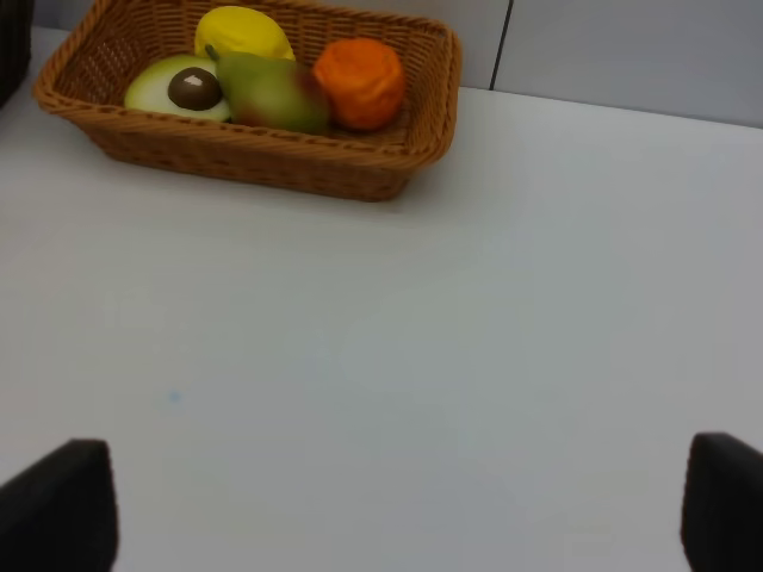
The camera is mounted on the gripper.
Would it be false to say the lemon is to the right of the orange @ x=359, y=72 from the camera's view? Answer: yes
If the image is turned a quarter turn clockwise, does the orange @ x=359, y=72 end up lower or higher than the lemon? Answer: lower
